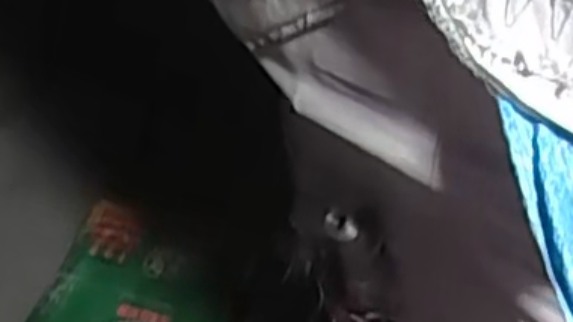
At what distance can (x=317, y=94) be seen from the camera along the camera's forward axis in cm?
61.8

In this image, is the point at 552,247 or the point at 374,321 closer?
the point at 552,247

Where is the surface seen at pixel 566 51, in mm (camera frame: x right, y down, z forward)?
(147, -58, 489)

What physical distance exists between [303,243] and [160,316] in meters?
0.51

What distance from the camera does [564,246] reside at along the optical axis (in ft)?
1.60

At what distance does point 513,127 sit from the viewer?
1.626 ft

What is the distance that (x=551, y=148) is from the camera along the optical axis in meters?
0.50

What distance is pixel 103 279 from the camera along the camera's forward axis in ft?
4.49

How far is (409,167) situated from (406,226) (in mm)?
84

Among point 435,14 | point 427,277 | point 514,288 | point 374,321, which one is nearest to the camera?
point 435,14

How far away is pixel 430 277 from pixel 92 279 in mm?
807

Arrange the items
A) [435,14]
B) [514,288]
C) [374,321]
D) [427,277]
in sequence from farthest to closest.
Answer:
1. [374,321]
2. [427,277]
3. [514,288]
4. [435,14]

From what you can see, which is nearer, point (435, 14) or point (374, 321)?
point (435, 14)

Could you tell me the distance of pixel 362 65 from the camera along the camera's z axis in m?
0.59

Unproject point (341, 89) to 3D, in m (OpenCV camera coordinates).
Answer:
(0.035, -0.046, 0.605)

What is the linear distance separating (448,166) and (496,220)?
1.79 inches

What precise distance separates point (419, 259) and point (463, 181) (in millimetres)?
111

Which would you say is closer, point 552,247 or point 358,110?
point 552,247

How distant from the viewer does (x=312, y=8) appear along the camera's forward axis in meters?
0.58

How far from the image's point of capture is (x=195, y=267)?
138.7 centimetres

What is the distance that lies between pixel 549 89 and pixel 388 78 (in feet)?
0.38

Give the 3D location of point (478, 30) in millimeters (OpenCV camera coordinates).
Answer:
(102, -69, 496)

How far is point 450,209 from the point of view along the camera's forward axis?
58.1 cm
